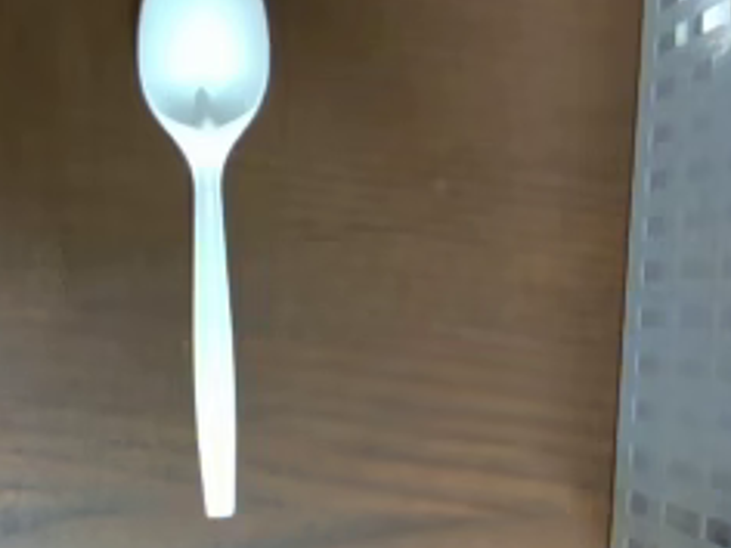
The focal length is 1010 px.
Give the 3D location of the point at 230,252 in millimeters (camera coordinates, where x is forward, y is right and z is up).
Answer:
(296, -40, 6)

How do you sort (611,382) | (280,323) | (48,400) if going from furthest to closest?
(611,382) → (280,323) → (48,400)

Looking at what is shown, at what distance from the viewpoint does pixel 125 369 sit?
0.936ft

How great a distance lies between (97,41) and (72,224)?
54mm

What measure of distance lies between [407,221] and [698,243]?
8.0 cm

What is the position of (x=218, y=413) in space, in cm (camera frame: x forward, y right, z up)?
(29.3, -4.4, -4.1)

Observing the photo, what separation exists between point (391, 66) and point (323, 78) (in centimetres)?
2.2

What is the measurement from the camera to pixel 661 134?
320 millimetres

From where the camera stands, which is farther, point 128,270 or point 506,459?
point 506,459

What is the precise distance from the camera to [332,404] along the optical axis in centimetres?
30.3

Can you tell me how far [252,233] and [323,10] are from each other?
71 millimetres

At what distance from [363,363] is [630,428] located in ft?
0.27

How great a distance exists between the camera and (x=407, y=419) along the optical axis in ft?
1.01

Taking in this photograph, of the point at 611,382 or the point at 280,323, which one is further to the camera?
the point at 611,382

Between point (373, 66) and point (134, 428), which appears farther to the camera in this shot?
point (373, 66)

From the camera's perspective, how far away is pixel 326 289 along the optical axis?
30.4 centimetres

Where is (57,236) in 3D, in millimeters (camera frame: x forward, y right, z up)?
(281, -89, 11)

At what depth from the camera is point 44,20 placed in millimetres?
283

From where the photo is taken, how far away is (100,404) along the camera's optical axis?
283 mm

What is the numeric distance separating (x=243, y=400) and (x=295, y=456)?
0.075ft

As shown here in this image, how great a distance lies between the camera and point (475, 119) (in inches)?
12.57

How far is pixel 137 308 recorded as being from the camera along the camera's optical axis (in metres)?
0.29

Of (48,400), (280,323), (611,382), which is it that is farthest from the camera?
(611,382)
